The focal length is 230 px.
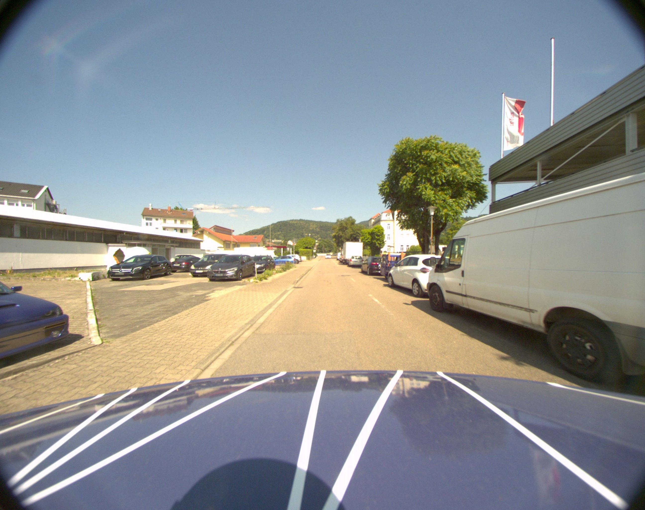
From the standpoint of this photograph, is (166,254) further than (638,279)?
Yes

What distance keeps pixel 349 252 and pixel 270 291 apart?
22747 millimetres

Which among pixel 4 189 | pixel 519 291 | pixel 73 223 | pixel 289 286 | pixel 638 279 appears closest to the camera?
pixel 638 279

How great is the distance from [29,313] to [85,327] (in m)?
2.05

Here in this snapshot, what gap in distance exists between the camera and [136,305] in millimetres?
7383

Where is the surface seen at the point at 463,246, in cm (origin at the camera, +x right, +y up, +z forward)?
(311, 24, 503)

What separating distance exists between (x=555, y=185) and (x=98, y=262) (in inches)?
1244

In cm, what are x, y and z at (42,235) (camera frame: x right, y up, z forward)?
(-1824, 143, 1470)

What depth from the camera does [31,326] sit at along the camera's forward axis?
3.19 meters

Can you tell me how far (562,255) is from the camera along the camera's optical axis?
2931 mm

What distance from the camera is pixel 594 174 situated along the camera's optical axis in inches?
403

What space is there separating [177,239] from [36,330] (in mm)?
28709

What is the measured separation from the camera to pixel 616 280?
7.82 ft

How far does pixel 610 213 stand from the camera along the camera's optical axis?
8.25 feet

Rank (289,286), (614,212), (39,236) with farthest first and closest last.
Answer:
1. (39,236)
2. (289,286)
3. (614,212)

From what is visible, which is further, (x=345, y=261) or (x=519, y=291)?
(x=345, y=261)

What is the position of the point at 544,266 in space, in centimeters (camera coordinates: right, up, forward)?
(305, -12, 313)

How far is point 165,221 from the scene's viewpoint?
6810cm

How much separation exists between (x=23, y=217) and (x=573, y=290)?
971 inches

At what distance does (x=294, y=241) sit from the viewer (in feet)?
81.5

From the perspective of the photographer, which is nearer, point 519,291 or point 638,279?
point 638,279

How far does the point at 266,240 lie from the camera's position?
230ft

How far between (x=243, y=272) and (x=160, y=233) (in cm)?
1999
